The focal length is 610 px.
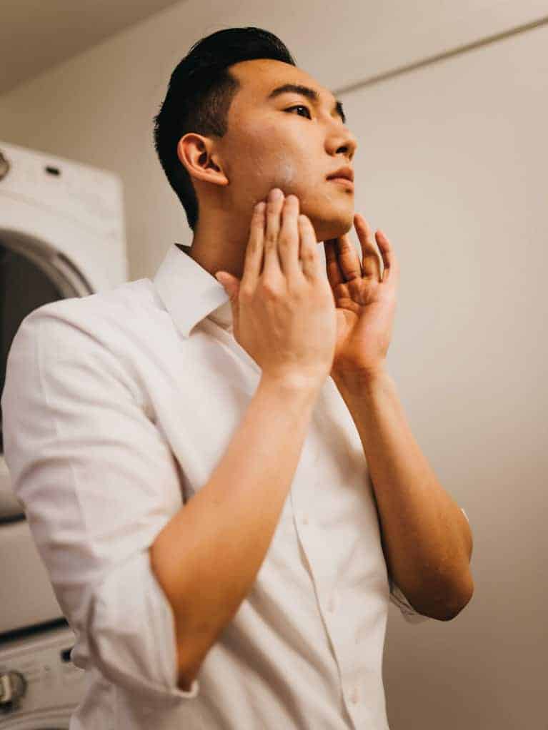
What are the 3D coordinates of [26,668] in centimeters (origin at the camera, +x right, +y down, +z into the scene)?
(-46, 56, 112)

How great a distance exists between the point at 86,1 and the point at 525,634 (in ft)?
6.59

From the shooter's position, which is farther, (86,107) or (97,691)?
(86,107)

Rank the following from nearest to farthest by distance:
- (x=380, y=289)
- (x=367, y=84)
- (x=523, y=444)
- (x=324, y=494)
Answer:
(x=324, y=494) < (x=380, y=289) < (x=523, y=444) < (x=367, y=84)

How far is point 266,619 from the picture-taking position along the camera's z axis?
62cm

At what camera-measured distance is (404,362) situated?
140 cm

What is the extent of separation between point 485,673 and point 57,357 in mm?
1115

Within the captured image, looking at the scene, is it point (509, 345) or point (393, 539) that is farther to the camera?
point (509, 345)

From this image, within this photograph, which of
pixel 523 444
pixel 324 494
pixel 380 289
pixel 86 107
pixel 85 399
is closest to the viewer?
pixel 85 399

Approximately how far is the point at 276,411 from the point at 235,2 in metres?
1.56

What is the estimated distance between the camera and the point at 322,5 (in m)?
1.57

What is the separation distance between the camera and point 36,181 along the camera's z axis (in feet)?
4.45

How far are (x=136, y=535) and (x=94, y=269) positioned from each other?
1.02 m

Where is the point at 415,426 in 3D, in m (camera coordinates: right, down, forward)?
(0.32, 0.14, 1.37)

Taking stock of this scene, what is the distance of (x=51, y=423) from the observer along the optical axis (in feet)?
1.82

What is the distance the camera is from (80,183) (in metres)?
1.44

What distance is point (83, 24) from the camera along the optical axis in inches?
75.0

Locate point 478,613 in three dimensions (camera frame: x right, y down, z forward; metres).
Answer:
(0.42, 0.52, 1.26)

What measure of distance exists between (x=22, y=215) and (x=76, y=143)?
2.86 feet

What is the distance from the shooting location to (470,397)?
1307 millimetres

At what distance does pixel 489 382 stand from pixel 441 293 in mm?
224

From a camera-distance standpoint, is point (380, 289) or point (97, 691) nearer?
point (97, 691)

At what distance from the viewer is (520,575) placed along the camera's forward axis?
1.23 m
